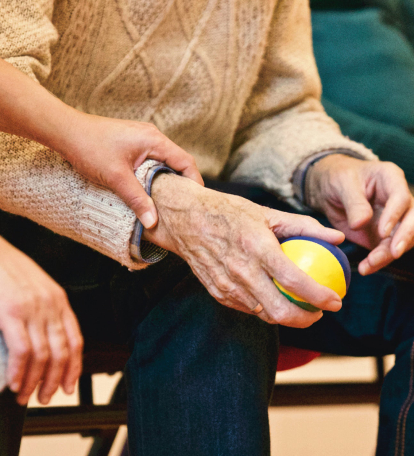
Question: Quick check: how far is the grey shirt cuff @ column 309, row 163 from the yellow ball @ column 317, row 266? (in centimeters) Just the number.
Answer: 24.7

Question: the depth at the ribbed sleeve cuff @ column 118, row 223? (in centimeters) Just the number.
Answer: 58.9

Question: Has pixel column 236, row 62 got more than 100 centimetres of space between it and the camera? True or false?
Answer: false

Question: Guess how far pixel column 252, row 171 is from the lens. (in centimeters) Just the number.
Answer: 81.7

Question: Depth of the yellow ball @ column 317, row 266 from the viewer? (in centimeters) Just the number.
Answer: 53.7

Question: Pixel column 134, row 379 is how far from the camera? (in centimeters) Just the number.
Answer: 59.8

